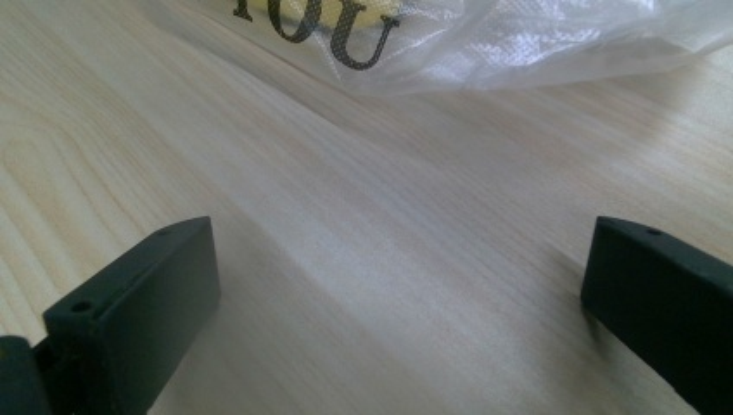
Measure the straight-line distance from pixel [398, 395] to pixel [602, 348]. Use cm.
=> 5.1 cm
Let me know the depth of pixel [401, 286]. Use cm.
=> 9.9 cm
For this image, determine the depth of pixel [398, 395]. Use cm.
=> 8.7 cm
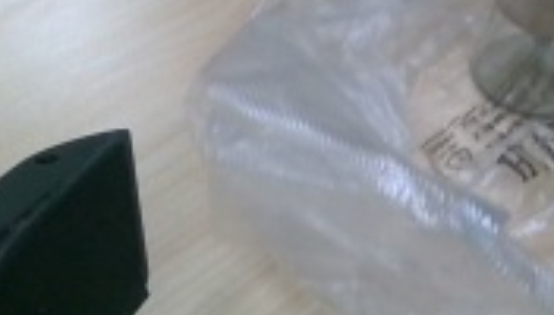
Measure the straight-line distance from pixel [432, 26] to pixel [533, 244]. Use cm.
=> 12.7 cm
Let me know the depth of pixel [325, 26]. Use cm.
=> 30.5 cm
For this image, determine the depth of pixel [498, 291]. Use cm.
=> 24.1 cm
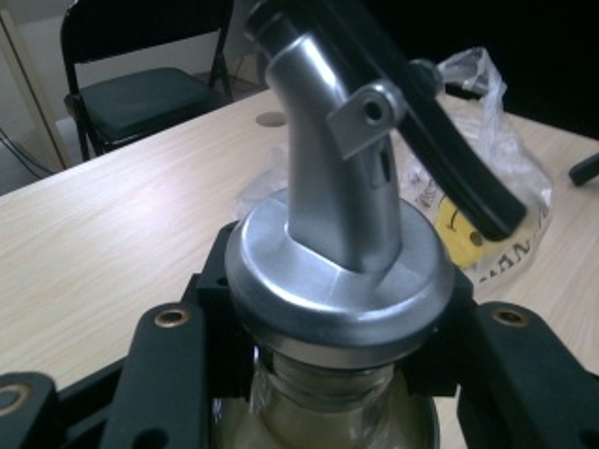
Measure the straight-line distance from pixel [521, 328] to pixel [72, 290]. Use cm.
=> 36.2 cm
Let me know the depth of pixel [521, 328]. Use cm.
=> 6.9 cm
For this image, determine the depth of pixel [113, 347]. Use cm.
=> 30.1 cm
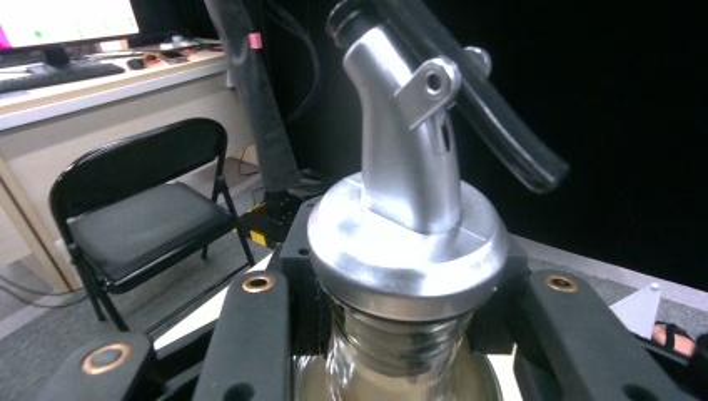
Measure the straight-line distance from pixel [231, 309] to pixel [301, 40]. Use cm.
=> 151.6 cm
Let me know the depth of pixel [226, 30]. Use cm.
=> 132.4 cm
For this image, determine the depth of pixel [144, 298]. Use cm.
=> 141.7 cm
